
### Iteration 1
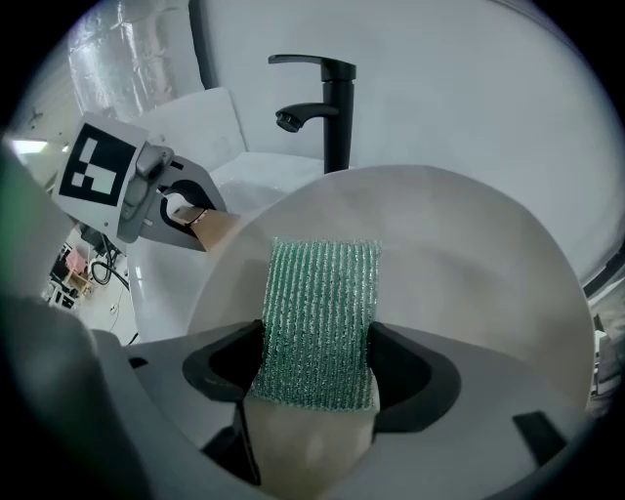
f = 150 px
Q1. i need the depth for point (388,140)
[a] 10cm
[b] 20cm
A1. [b]

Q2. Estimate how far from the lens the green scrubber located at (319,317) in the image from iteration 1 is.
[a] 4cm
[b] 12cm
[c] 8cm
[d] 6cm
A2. [c]

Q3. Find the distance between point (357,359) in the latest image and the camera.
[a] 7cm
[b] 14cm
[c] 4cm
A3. [a]


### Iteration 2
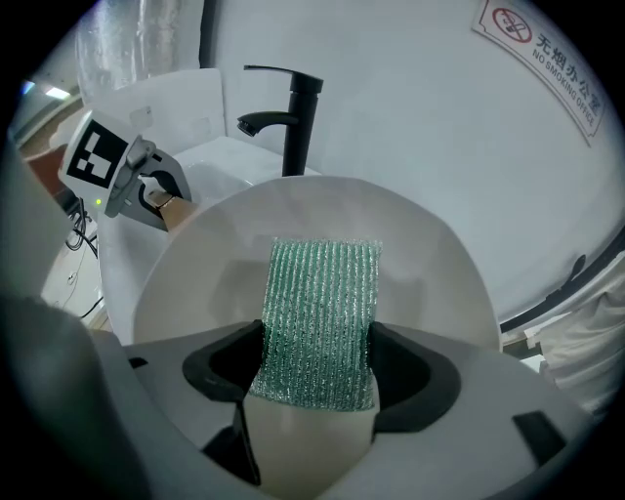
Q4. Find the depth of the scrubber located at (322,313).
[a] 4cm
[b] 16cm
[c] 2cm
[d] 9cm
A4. [d]

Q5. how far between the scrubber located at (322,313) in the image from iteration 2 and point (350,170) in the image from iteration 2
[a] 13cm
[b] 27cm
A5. [b]

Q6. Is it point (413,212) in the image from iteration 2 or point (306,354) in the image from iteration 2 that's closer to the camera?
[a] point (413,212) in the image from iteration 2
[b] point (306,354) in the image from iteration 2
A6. [b]

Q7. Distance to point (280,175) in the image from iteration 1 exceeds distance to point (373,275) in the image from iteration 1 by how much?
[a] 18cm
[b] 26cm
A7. [a]

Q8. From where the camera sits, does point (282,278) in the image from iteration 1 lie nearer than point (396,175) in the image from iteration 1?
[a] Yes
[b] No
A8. [a]

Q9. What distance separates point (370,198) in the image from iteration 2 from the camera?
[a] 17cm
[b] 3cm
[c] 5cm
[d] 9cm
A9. [a]

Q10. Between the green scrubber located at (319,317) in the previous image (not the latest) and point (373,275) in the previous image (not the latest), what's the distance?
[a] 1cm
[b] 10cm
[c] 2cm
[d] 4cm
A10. [d]

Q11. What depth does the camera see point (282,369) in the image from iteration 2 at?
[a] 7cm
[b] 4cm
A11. [a]

